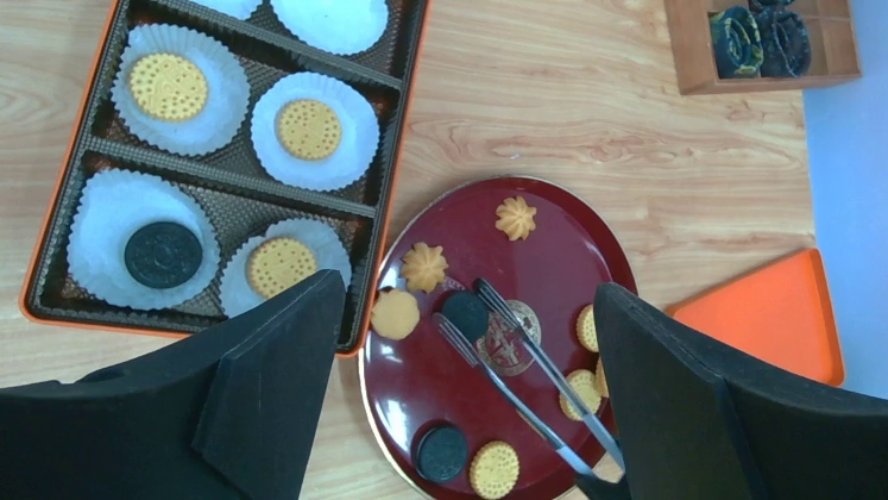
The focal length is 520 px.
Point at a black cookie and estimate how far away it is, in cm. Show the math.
Position in the image: (163, 255)
Edge pixels: (162, 222), (162, 288)
Size in pixels = 288 - 222 = 66 px
Real size ≈ 4.5 cm
Depth = focal length * real size / size in pixels = 520 * 4.5 / 66 = 35.5 cm
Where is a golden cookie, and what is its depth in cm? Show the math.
Position in the image: (170, 89)
Edge pixels: (168, 54), (168, 122)
Size in pixels = 122 - 54 = 68 px
Real size ≈ 4.7 cm
Depth = focal length * real size / size in pixels = 520 * 4.7 / 68 = 35.9 cm
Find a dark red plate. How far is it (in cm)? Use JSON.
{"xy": [426, 389], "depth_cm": 43.7}
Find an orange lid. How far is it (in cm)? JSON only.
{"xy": [764, 314], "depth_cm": 67.0}
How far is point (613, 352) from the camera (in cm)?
12.4
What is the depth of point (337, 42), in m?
0.41
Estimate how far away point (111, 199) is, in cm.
33.0
